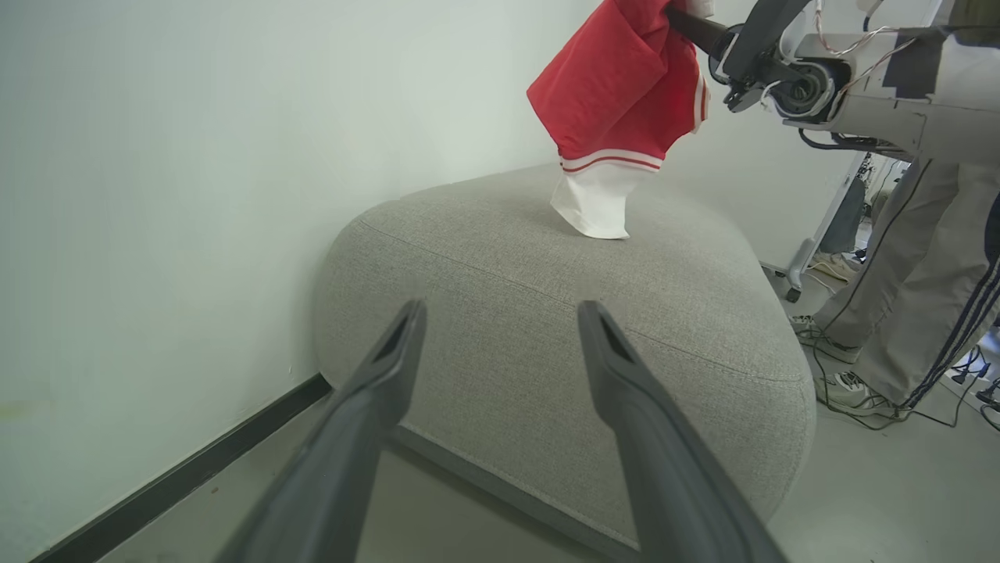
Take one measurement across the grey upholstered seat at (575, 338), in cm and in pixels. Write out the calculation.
Real size: about 51.6 cm
Opposite edges: (354, 219), (804, 461)
Apparent size = sqrt((804 - 354)^2 + (461 - 219)^2) = 511 px
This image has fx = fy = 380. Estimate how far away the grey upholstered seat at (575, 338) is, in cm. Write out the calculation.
Distance = focal length * real size / apparent size = 380 * 51.6 / 511 = 38.4 cm
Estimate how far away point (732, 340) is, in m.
0.348
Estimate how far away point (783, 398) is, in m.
0.325
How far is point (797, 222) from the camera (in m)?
1.543
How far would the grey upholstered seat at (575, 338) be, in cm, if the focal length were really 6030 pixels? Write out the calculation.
Distance = focal length * real size / apparent size = 6030 * 51.6 / 511 = 608.9 cm
